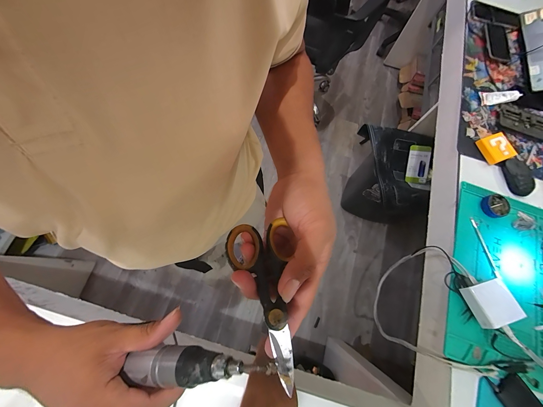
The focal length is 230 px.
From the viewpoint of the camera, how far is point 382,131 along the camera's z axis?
1.00 metres

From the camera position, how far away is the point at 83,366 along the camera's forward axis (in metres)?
0.19

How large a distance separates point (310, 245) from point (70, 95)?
183 millimetres

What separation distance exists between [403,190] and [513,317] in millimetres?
540

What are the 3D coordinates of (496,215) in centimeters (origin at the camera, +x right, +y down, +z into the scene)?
(58.6, 3.0, 59.7)

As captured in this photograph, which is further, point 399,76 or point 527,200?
point 399,76

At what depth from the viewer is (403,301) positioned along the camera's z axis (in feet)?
4.02

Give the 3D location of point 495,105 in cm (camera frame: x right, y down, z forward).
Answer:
(67.4, -29.6, 68.9)

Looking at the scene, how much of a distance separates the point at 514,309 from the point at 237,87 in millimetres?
696

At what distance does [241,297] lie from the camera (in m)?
1.21

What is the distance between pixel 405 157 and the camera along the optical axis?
101.0 cm

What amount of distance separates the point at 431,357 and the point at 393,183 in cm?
61.5

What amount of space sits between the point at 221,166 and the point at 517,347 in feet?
2.39

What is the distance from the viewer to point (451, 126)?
718mm

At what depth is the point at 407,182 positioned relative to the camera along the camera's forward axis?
1.01 m

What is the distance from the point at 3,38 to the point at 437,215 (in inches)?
33.62

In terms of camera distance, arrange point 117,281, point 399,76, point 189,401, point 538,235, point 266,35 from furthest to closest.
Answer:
point 399,76 > point 117,281 > point 538,235 > point 189,401 > point 266,35

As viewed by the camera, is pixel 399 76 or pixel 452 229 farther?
pixel 399 76

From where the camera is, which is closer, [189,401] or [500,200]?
[189,401]

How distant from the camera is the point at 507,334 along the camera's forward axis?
488mm

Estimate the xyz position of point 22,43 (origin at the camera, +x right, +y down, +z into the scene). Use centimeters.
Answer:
(-11.6, -7.4, 10.7)

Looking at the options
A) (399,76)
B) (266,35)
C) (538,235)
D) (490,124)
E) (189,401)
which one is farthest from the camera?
(399,76)

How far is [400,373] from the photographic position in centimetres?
85.8
